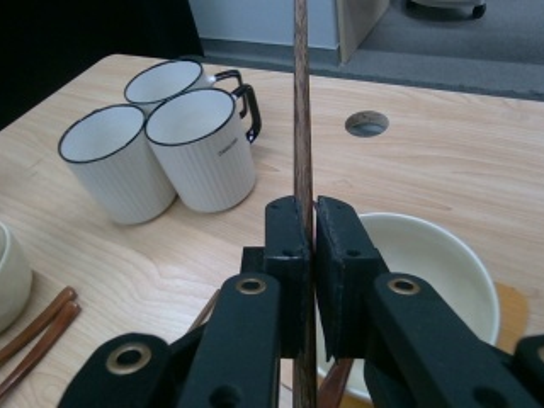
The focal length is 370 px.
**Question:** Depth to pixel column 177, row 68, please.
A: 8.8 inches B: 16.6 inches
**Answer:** B

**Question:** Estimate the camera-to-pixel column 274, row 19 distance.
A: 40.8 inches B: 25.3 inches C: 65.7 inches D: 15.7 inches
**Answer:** C

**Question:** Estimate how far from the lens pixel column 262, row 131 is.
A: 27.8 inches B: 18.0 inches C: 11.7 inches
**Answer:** B

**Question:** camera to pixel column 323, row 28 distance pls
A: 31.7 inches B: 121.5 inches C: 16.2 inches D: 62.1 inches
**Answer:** D

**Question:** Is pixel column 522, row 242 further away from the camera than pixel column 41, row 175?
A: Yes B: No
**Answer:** B

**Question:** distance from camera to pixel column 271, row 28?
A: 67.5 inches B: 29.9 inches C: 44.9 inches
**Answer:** A

